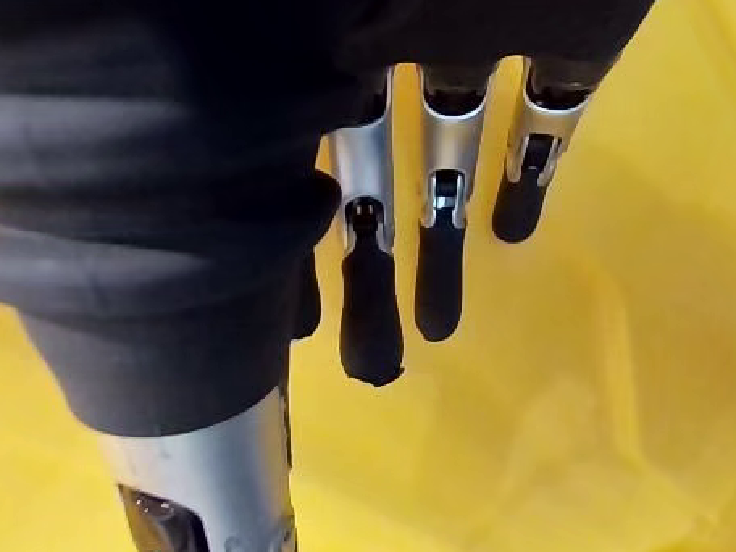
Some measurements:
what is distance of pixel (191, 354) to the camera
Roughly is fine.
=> 5 cm
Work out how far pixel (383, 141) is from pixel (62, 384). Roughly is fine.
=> 8 cm
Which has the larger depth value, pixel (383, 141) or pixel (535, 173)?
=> Pixel (535, 173)
